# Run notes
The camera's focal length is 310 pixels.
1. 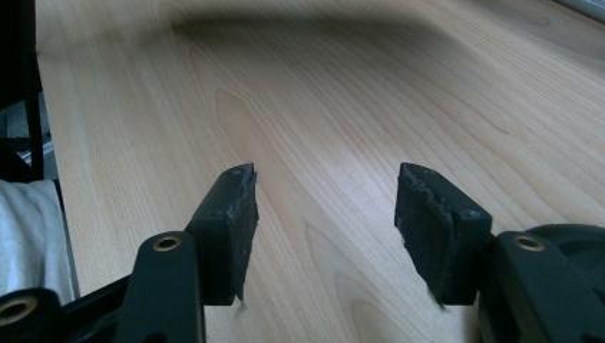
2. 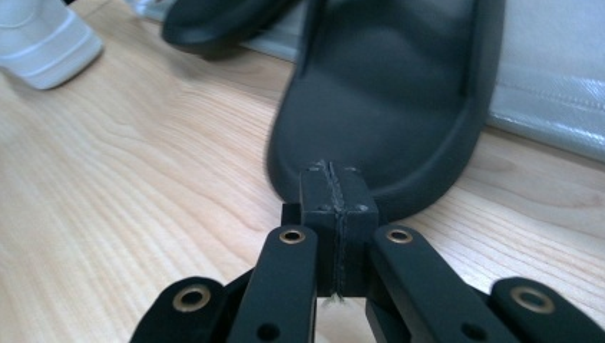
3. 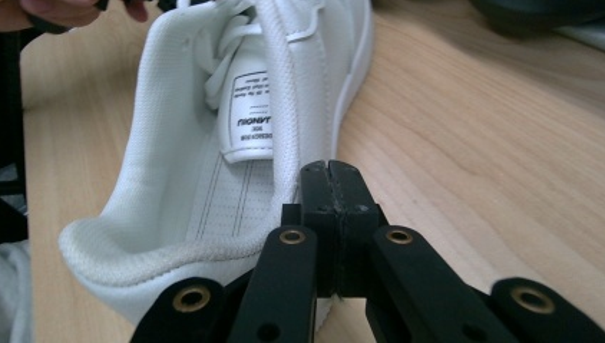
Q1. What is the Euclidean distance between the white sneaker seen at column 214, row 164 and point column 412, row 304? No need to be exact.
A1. About 16 centimeters

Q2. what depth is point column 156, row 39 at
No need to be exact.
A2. About 15 centimeters

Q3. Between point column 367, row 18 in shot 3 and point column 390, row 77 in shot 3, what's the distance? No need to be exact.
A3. About 5 centimeters

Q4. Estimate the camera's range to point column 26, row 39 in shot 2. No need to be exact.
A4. About 27 centimeters

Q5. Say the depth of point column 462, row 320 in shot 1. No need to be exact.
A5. About 14 centimeters

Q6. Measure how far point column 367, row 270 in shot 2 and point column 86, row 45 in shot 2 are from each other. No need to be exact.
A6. About 35 centimeters

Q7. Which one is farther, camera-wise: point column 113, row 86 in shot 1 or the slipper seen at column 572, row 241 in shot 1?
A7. Point column 113, row 86 in shot 1

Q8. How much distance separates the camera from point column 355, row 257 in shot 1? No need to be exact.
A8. About 16 centimeters

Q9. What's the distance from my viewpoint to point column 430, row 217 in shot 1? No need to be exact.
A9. About 8 centimeters

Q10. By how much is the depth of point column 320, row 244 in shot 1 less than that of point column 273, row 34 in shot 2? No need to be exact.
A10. 8 centimeters

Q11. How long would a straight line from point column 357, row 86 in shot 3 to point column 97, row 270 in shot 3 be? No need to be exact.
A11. About 17 centimeters

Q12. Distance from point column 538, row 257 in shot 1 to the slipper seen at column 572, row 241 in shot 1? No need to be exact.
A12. About 10 centimeters

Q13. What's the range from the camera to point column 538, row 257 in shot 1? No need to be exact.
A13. About 6 centimeters

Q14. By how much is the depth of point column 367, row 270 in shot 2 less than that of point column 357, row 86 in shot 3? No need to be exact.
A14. 13 centimeters

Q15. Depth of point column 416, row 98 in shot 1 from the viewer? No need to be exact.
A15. About 20 centimeters

